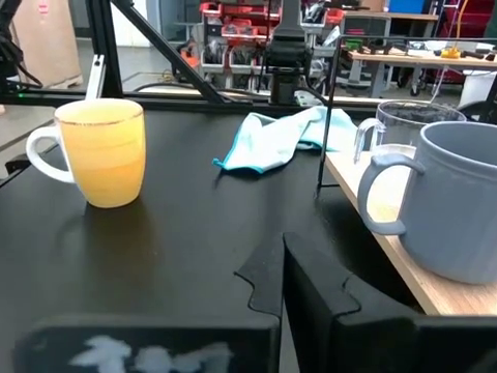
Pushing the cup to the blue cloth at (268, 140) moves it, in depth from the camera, farther
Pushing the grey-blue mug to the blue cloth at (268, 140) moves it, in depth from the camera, farther
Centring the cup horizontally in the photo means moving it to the right.
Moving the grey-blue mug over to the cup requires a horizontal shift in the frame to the left.
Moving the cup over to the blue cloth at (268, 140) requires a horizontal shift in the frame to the right.
